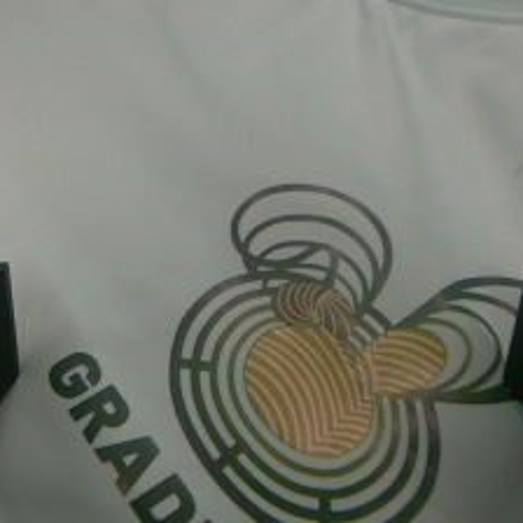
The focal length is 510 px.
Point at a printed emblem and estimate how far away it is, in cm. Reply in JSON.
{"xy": [311, 381], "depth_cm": 9.3}
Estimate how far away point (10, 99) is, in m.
0.12
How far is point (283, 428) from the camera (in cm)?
8.9
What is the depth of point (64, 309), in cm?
9.9
